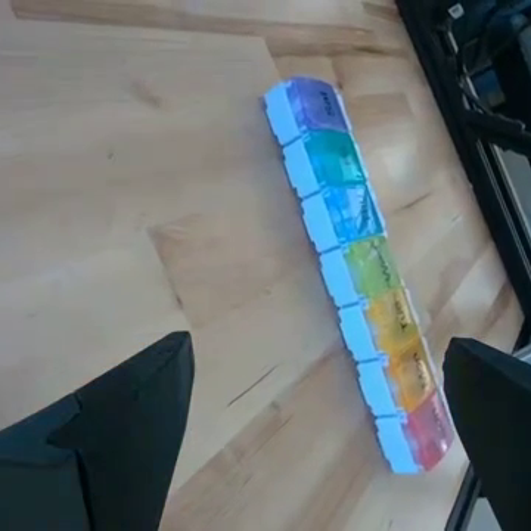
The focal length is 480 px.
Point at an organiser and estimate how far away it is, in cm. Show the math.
Location: (362, 266)
Edge pixels: (294, 79), (428, 468)
Size in pixels = √((428 − 294)² + (468 − 79)²) = 411 px
Real size ≈ 22.5 cm
Depth = focal length × real size ÷ size in pixels = 480 × 22.5 ÷ 411 = 26.3 cm
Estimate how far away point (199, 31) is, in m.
0.246
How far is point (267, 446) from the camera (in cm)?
20.6
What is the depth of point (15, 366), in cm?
14.1
